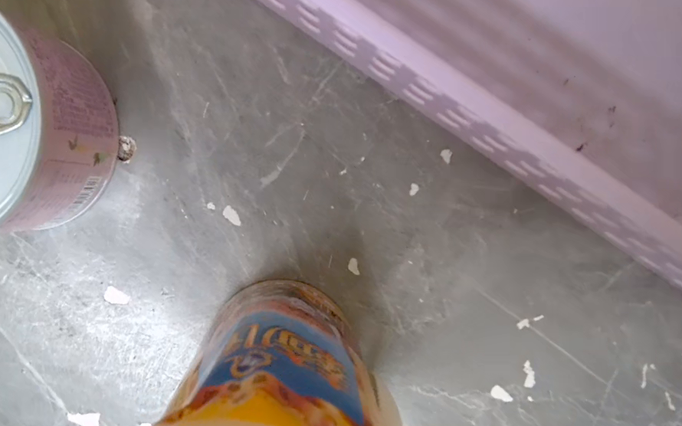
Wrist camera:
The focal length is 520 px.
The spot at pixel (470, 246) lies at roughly 22.1 cm from the camera.
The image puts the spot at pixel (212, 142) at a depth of 21.1 cm.
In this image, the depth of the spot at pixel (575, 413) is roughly 22.9 cm.
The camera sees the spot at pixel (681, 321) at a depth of 23.0 cm.
